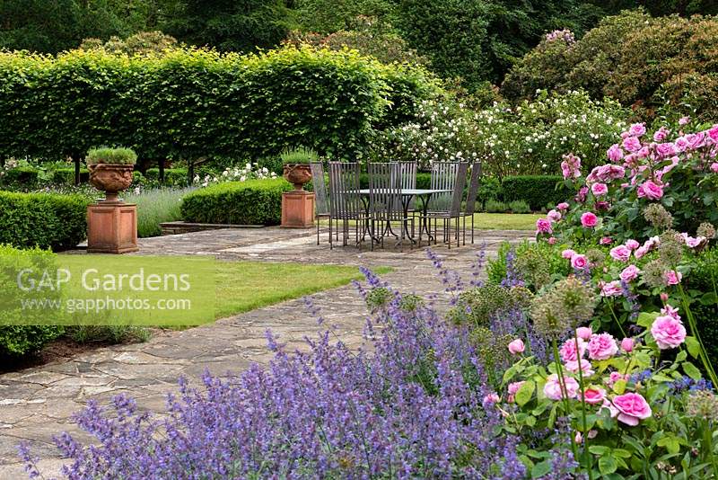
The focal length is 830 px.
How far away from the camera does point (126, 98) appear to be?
1599 cm

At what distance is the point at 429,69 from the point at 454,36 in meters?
1.34

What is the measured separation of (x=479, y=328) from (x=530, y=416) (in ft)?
1.61

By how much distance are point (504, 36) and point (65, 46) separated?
16.5m

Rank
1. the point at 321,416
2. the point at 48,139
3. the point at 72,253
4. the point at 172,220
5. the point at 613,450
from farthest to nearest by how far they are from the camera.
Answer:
the point at 48,139, the point at 172,220, the point at 72,253, the point at 321,416, the point at 613,450

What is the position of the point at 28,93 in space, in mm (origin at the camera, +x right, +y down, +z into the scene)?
(-6539, -2901, 16391)

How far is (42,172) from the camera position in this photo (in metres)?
17.1

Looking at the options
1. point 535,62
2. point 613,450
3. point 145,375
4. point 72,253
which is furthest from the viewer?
point 535,62

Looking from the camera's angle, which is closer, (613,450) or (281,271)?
(613,450)

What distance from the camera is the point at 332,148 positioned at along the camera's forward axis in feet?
48.4

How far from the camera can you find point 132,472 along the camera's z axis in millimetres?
2143

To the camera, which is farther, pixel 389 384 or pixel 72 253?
pixel 72 253

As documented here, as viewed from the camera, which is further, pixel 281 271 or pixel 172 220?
pixel 172 220

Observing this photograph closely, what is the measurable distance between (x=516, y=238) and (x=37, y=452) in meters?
8.10

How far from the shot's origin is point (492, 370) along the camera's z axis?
2.63m

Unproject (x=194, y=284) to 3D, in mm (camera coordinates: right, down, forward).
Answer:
(-1355, 365, 6820)

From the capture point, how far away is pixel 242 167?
51.4 feet

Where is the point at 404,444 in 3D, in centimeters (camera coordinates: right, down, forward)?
(11, 51, 206)

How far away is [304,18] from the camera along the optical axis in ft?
91.9

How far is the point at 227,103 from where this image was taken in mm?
15578

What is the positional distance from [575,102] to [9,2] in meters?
23.5

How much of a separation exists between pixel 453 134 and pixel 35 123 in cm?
836

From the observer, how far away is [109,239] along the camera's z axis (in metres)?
9.06
